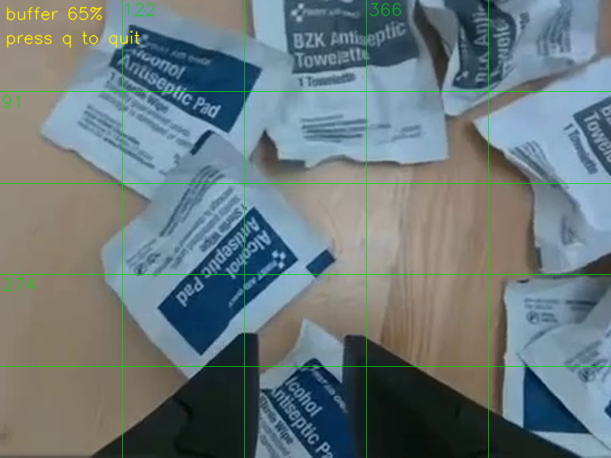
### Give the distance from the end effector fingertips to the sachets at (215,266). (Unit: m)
about 0.035 meters

